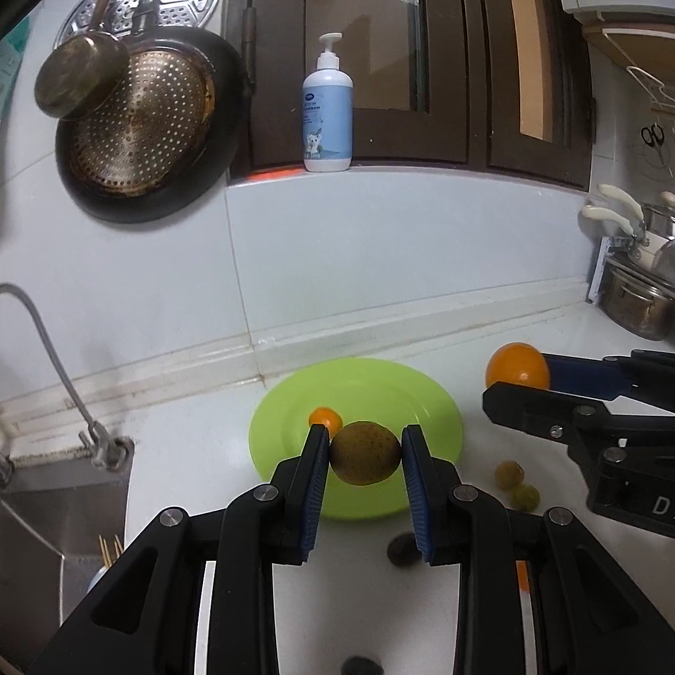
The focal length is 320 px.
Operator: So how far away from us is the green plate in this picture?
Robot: Measured from the camera, the green plate is 14.5 inches away.
